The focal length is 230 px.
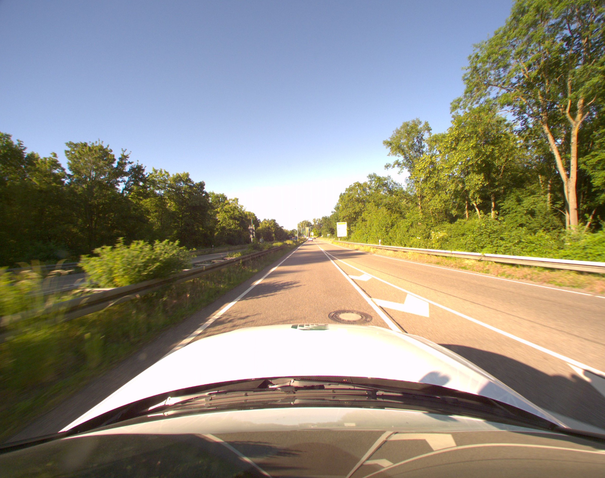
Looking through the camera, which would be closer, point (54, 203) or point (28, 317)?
point (28, 317)

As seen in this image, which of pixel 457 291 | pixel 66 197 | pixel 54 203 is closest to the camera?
pixel 457 291

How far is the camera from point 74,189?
24.0m

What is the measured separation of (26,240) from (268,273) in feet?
85.6

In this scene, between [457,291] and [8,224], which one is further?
[8,224]

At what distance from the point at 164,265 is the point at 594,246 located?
1483cm

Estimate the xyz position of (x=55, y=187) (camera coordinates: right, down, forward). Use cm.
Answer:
(-2495, -493, 2246)

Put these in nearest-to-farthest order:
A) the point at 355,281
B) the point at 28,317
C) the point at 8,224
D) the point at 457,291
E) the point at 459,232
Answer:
the point at 28,317, the point at 457,291, the point at 355,281, the point at 459,232, the point at 8,224

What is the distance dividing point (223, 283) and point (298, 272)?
3639mm

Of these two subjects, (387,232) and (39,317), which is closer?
(39,317)

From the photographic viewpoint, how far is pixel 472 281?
786cm

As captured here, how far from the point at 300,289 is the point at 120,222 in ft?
98.7

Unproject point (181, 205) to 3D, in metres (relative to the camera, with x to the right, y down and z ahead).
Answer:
(-19.68, -4.90, 35.60)

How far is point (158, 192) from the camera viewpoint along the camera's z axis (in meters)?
35.9

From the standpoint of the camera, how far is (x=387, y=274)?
960cm

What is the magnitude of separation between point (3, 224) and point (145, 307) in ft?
88.9

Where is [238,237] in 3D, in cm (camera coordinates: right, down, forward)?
(-1500, 6, 4955)

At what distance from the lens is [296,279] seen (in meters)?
8.74

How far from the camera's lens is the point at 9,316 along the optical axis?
8.55 feet

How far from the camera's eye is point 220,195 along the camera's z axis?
74376 mm

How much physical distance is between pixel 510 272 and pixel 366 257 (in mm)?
9451

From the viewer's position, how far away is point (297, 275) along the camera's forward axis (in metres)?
9.63

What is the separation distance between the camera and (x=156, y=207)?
34.9 meters
